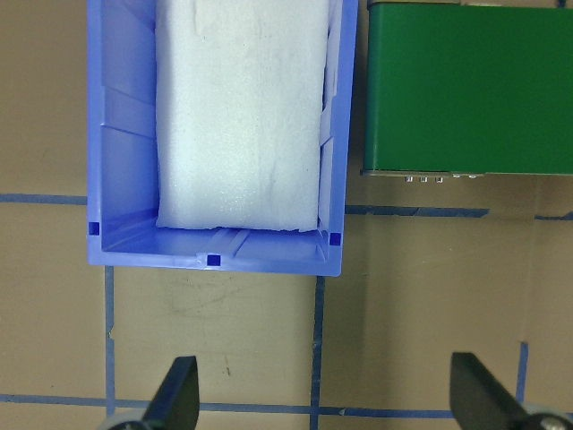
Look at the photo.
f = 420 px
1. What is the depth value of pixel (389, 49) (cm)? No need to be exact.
The camera is 37 centimeters from pixel (389, 49).
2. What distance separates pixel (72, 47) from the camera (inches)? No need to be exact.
18 inches or so.
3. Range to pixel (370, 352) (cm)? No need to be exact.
About 48 centimeters.
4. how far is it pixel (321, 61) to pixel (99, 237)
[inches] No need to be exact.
My estimate is 10 inches.
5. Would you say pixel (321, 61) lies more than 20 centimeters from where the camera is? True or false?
True.
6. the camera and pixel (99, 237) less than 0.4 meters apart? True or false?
True.
